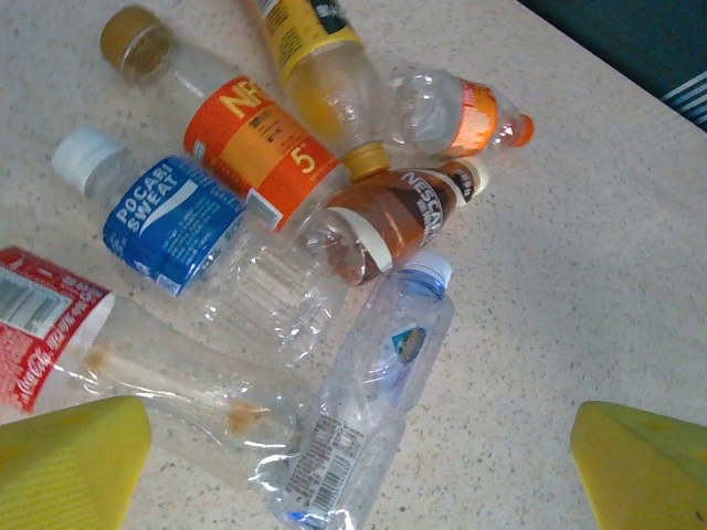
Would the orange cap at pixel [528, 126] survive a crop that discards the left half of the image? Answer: Yes
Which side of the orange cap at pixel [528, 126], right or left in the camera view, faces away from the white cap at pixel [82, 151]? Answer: Right
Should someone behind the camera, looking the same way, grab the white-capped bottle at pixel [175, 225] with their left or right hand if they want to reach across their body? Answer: Right
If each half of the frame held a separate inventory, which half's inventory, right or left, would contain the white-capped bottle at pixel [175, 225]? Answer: Left
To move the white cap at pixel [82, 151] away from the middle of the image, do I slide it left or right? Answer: Left
